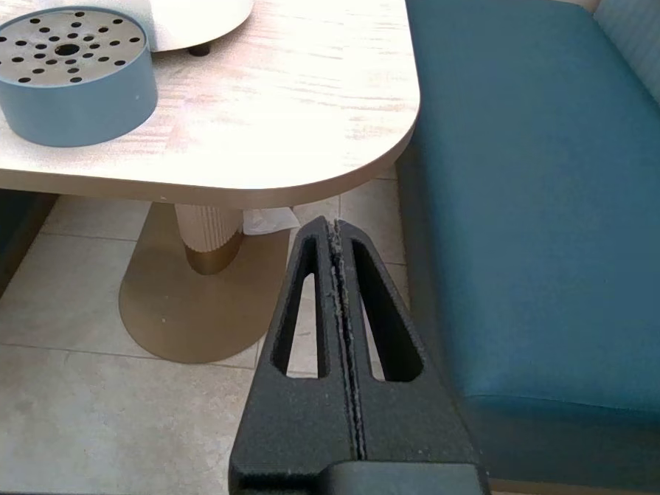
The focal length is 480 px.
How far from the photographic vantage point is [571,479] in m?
0.804

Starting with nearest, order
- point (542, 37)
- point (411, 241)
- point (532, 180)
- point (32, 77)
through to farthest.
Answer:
point (32, 77)
point (532, 180)
point (411, 241)
point (542, 37)

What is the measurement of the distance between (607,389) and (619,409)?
2.8cm

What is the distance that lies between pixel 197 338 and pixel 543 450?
2.262ft

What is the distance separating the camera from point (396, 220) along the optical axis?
4.278ft

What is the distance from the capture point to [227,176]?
33.2cm

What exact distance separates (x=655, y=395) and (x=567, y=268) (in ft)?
0.604

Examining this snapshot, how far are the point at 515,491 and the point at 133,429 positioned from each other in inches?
28.52

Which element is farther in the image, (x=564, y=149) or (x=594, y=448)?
(x=564, y=149)

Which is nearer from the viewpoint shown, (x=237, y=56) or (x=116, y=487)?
(x=237, y=56)

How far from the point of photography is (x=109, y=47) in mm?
347

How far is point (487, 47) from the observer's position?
109.9cm

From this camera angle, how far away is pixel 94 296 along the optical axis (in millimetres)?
1066

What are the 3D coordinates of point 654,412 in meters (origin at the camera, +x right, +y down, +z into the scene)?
(0.391, 0.200, 0.606)

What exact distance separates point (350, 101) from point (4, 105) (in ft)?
0.863

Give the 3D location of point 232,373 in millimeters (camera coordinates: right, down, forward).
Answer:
(-210, 267, 989)

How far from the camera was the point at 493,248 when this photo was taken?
27.97 inches

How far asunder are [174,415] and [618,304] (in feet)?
2.558

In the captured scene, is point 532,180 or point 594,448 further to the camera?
point 532,180

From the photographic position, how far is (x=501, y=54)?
3.546ft

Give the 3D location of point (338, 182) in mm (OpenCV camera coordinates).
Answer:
(4, -48, 354)

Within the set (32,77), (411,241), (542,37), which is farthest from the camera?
(542,37)

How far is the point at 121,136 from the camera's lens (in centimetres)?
35.2
